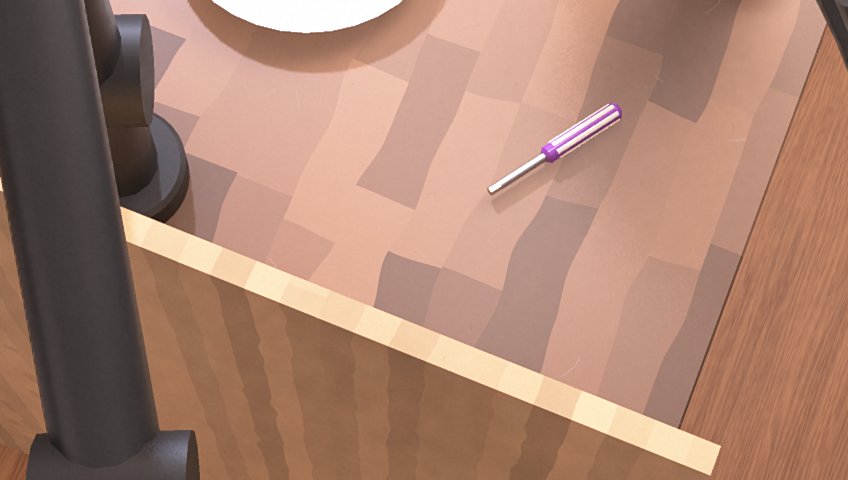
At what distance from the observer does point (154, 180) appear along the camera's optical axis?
1.333m

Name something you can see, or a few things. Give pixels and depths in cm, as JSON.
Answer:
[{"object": "screwdriver", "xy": [565, 143], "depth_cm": 137.4}]

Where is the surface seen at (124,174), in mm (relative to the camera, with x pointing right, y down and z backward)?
(-229, -50, -1290)

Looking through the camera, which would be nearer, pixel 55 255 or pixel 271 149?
pixel 55 255

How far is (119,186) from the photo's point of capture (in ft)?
4.289

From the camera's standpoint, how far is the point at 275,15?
140.7 cm

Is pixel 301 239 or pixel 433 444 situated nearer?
pixel 433 444

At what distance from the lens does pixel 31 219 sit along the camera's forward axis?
0.901 meters

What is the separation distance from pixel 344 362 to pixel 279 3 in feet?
1.328

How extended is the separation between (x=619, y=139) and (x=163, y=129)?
373 millimetres

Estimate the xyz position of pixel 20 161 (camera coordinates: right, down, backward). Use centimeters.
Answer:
(-21.5, -4.2, -89.9)

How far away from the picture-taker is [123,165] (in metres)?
1.275

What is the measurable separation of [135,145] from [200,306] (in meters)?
0.170

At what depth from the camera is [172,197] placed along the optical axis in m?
1.332

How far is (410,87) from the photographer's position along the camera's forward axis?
140.6 centimetres

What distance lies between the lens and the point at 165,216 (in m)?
1.344

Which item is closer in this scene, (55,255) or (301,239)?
(55,255)

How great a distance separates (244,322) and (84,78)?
11.18 inches
